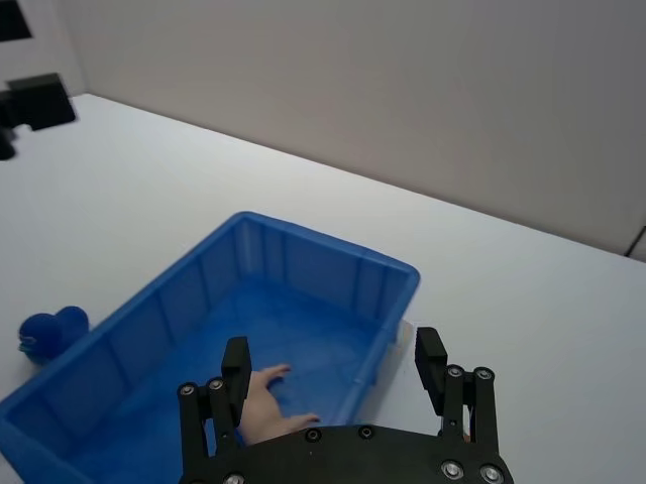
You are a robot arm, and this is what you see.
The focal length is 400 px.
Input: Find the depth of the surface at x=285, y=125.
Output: around 61.4 centimetres
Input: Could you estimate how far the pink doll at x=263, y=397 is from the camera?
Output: around 27.0 centimetres
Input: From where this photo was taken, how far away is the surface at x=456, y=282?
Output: around 41.3 centimetres
